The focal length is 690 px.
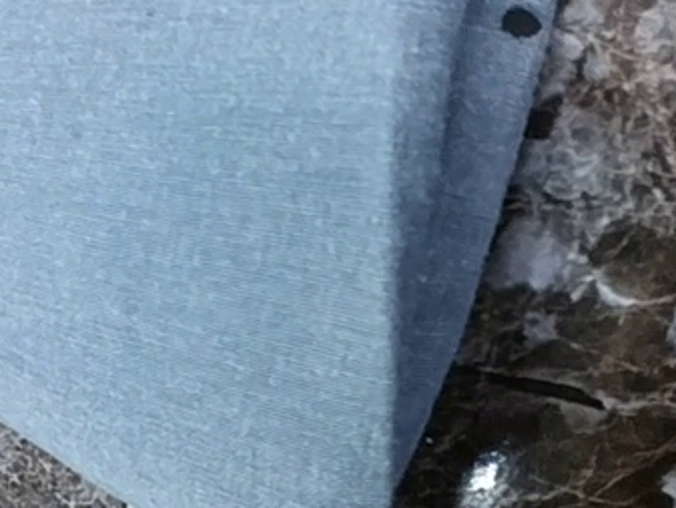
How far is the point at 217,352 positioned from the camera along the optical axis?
0.087m

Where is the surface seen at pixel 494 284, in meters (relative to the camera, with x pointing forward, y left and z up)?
(0.095, -0.022, -0.004)

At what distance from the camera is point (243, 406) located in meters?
0.086

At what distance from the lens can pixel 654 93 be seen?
81 millimetres

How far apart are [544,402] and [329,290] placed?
38 millimetres

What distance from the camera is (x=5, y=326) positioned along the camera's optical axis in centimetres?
10.7

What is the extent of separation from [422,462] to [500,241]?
3.7 centimetres

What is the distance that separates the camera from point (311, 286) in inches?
3.14

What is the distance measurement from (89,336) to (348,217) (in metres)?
0.047

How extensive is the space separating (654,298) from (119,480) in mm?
84

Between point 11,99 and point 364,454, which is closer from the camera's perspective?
point 364,454

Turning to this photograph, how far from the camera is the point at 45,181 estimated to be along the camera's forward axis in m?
0.100

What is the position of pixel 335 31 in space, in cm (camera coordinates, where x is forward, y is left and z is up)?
(7.6, 0.0, 2.6)

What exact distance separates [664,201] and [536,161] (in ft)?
0.060

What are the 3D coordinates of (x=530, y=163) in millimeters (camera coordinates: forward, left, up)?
(90, -26, 12)

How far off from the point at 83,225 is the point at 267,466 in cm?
4.4

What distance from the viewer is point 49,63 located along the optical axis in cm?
10.0

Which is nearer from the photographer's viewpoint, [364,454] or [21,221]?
[364,454]

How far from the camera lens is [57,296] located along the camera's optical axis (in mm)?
100

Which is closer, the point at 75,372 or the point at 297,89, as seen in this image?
the point at 297,89

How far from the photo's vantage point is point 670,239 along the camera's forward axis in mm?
82
